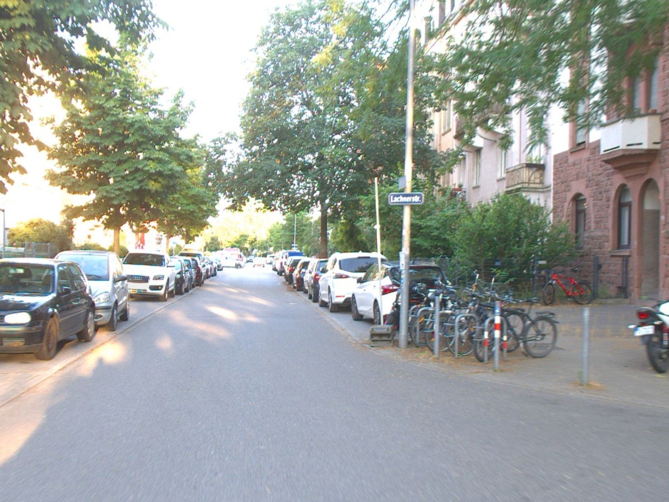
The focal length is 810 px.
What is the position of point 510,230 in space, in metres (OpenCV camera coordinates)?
(5.85, -0.66, 27.29)

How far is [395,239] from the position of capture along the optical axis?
105ft

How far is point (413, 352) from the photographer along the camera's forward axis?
14035 mm

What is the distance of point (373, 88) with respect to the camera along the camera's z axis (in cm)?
1793

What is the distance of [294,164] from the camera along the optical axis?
41.1 metres

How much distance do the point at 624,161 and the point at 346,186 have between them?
17.0 metres

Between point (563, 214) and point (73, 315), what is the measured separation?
75.7ft

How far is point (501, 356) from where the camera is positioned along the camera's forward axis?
12.1 m

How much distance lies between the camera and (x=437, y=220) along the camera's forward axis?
32.4 m

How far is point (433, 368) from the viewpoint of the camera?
12.2 meters

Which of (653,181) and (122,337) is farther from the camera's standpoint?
(653,181)

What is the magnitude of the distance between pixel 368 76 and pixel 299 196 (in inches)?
900

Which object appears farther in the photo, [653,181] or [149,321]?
[653,181]

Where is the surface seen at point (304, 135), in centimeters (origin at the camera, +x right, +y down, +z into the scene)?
(-144, -522, 3849)

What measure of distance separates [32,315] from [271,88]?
34803 mm

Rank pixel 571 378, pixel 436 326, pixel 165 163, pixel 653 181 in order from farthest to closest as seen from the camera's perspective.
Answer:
1. pixel 165 163
2. pixel 653 181
3. pixel 436 326
4. pixel 571 378

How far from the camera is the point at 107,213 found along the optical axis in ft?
101

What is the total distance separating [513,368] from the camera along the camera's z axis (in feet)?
39.6

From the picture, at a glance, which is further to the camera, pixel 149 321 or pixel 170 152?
pixel 170 152

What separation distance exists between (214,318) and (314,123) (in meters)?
20.3

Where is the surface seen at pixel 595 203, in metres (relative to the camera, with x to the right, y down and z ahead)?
(9.16, -1.57, 29.07)

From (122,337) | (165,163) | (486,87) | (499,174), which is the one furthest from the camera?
(499,174)

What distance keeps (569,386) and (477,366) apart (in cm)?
185
